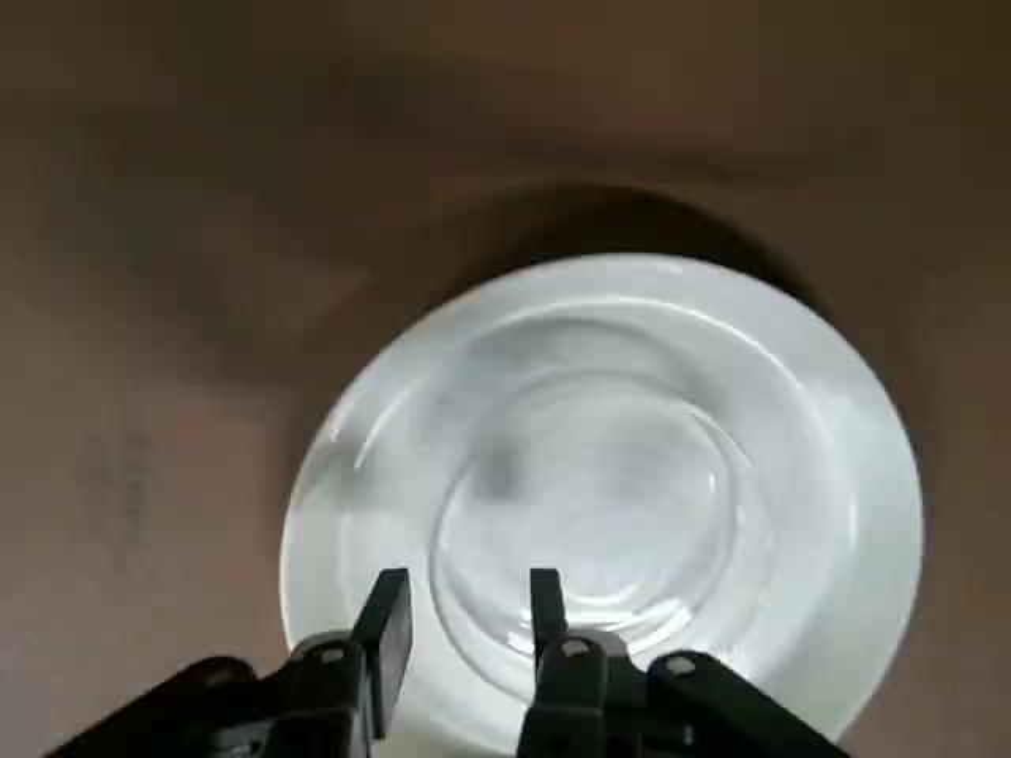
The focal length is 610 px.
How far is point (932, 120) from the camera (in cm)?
17.4
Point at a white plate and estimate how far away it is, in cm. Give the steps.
Location: (643, 425)
Opposite edges: (288, 515), (918, 487)
Apparent size = sqrt((918 - 288)^2 + (515 - 487)^2) = 631 px
Physical size: about 17.9 cm
Distance = focal length * physical size / apparent size = 610 * 17.9 / 631 = 17.3 cm
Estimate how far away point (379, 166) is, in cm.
16.3
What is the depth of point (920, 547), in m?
0.180
